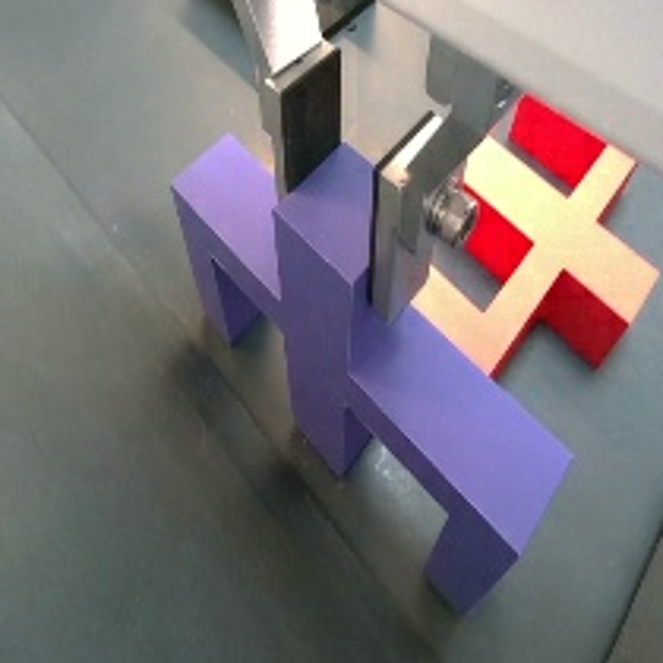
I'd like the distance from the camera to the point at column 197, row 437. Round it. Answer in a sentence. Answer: The camera's distance to the point at column 197, row 437 comes out to 18 cm.
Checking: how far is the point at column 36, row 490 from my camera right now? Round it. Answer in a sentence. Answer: The distance from the camera to the point at column 36, row 490 is 13 cm.
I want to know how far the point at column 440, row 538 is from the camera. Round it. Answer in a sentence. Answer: The distance between the lens and the point at column 440, row 538 is 17 cm.
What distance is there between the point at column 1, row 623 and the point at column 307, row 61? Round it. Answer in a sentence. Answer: The point at column 307, row 61 lies at a distance from the point at column 1, row 623 of about 13 cm.
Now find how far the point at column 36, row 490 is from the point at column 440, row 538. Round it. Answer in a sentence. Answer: distance from the point at column 440, row 538 to the point at column 36, row 490 is roughly 13 cm
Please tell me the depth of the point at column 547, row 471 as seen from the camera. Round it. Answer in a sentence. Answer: From the look of it, the point at column 547, row 471 is 15 cm from the camera.
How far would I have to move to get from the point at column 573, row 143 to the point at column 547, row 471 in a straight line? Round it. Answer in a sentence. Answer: A string stretched from the point at column 573, row 143 to the point at column 547, row 471 would measure 18 cm.
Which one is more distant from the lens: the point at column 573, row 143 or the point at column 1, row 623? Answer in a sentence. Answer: For the point at column 573, row 143 versus the point at column 1, row 623, the deeper object is the point at column 573, row 143.
